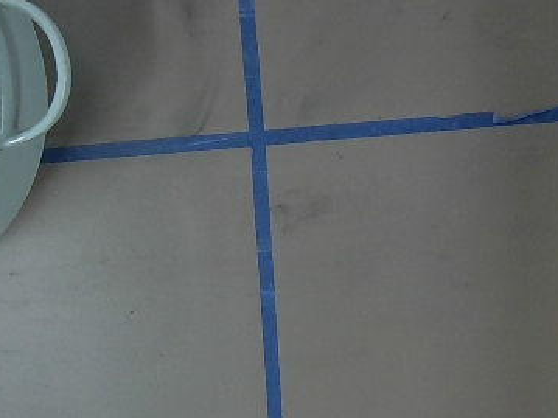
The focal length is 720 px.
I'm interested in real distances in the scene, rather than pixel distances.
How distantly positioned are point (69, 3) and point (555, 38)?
30.7 centimetres

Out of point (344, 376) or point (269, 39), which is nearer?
point (269, 39)

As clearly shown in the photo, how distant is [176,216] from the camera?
46.8 cm

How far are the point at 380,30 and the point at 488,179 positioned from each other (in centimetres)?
12.1

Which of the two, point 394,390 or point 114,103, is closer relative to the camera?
point 114,103

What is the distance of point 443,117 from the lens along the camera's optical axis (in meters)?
0.472

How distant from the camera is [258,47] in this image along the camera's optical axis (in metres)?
0.456

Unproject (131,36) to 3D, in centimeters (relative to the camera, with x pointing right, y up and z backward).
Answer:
(-9.3, 10.8, -44.9)

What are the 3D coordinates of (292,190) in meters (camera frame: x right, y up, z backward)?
(0.009, 0.012, -0.471)

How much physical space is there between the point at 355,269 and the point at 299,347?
65mm

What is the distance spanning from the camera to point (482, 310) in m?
0.493

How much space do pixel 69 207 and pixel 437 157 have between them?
242 millimetres

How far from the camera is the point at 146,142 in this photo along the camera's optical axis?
460 millimetres

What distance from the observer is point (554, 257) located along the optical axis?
491 mm

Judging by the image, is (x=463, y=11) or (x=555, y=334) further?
(x=555, y=334)

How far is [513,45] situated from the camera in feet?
1.534

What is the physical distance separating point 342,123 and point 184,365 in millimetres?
194

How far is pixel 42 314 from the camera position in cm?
47.2

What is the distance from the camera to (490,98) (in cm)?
47.2

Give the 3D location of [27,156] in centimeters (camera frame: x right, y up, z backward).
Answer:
(-13.7, 2.9, -38.5)
